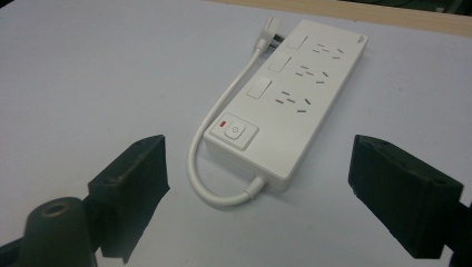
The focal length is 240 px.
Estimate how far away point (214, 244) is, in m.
0.190
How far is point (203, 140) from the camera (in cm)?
24.6
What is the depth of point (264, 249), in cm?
18.5
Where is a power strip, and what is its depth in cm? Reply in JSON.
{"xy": [261, 132], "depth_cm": 21.7}
